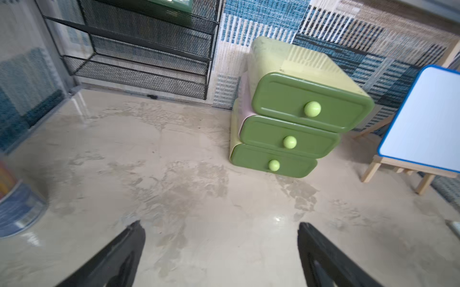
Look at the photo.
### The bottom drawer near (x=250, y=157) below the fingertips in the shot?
No.

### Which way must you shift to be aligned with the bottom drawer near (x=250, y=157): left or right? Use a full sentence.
To center on the bottom drawer near (x=250, y=157), the arm must translate right.

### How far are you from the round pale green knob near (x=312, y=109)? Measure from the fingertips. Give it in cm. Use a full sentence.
The round pale green knob near (x=312, y=109) sits 23.1 centimeters from the gripper's fingertips.

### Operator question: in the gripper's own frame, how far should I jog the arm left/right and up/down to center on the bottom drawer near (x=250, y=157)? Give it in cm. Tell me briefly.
You'd move 6.1 centimeters right and 10.6 centimeters down.

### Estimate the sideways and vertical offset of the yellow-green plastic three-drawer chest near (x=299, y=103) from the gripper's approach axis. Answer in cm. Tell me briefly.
Move the gripper 12.3 centimeters right and 2.1 centimeters up.

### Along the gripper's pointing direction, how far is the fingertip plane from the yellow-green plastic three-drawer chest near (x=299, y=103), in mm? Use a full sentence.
Along the tool axis, the yellow-green plastic three-drawer chest near (x=299, y=103) sits beyond the tool tip by 189 millimeters.

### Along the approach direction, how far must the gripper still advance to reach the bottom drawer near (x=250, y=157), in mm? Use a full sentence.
Projected onto the approach axis, the distance from the fingertips to the bottom drawer near (x=250, y=157) comes to 241 millimeters.

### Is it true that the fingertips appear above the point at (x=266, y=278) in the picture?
Yes.

